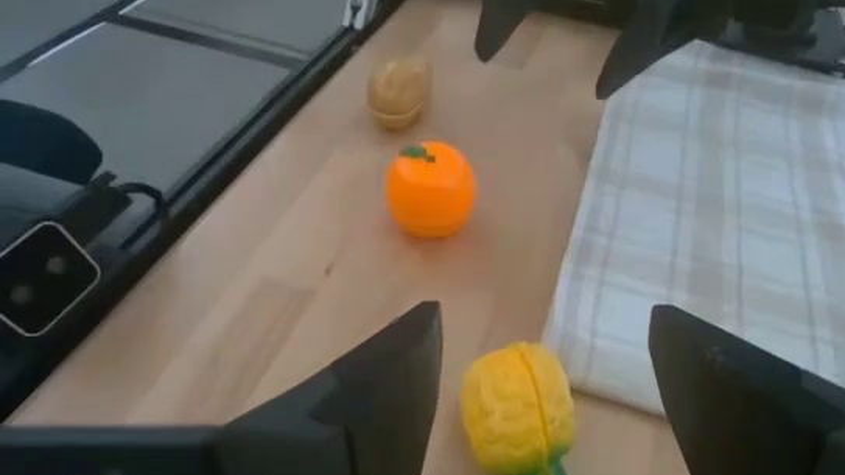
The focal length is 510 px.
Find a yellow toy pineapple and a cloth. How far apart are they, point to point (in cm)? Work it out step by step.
Yellow toy pineapple: at (517, 404), depth ≈ 20.5 cm
Cloth: at (786, 211), depth ≈ 34.3 cm
Offset across the image ≈ 21.1 cm
Depth offset = 34.3 - 20.5 = 13.8 cm
Straight-line distance = √(offset across the image² + depth offset²) = √(21.1² + 13.8²) = 25.2 cm
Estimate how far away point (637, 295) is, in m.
0.289
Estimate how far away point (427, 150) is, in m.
0.286
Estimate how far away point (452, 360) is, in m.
0.261
